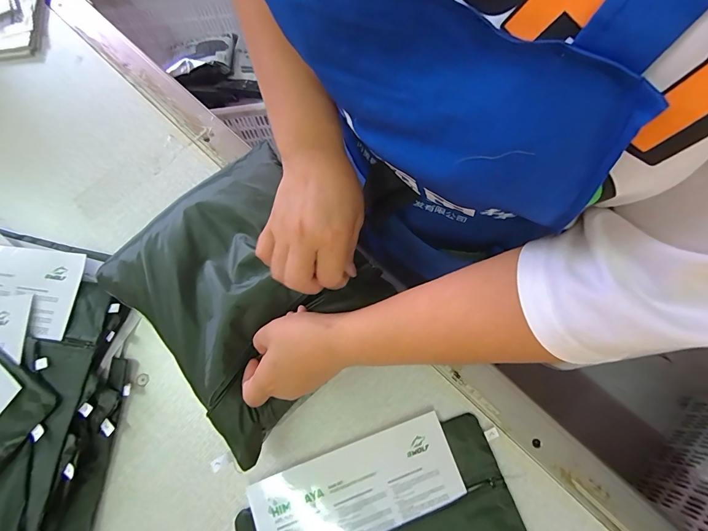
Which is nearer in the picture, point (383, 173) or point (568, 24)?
point (568, 24)

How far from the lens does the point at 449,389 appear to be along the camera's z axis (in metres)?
0.381

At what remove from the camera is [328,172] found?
27.8 cm

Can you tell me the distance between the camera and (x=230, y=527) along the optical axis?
350 mm

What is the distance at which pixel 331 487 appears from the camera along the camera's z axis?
35.4 centimetres

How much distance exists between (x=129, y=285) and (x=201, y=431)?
17.5 centimetres

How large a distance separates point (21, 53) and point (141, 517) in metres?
0.668

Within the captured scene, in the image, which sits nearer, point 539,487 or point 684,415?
point 539,487

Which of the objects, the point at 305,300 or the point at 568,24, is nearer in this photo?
the point at 568,24

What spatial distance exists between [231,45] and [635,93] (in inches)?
64.84

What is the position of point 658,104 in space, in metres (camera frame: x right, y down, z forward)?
(0.094, -0.050, 0.107)

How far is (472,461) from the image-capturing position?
1.173 ft

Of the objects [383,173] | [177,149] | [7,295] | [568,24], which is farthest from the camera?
[177,149]

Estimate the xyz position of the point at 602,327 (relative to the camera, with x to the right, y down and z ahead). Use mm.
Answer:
(132, 33, 184)

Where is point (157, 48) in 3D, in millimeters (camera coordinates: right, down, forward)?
(-792, -873, 1393)

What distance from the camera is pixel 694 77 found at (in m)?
0.104

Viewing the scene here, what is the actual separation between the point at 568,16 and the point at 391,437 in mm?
366

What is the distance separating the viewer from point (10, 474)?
34.6 cm

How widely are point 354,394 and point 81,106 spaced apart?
0.556 m

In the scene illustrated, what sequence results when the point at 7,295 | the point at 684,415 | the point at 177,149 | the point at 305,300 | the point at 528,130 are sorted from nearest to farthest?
the point at 528,130 → the point at 305,300 → the point at 7,295 → the point at 177,149 → the point at 684,415

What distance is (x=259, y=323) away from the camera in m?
0.345

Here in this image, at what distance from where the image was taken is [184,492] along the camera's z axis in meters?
0.357

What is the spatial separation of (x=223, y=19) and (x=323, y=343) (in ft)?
5.187
